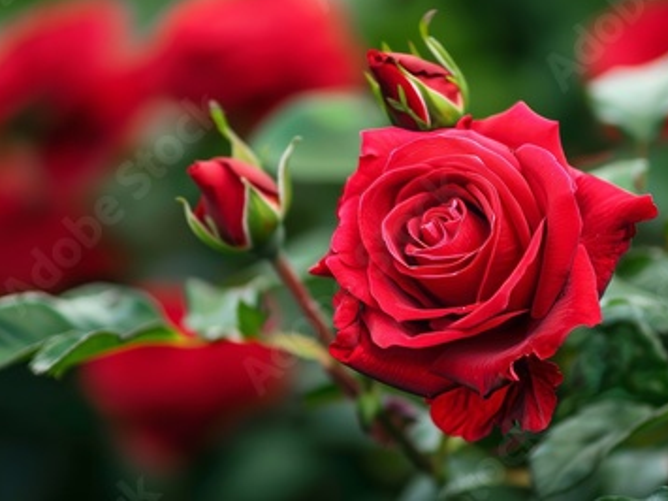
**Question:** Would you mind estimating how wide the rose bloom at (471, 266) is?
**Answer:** Roughly 7.9 cm.

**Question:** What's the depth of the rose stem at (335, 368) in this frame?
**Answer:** Roughly 63.4 cm from the viewpoint.

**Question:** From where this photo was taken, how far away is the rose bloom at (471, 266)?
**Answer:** Its depth is about 52.3 cm.

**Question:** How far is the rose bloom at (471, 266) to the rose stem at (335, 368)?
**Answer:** I'd say 12.1 cm.

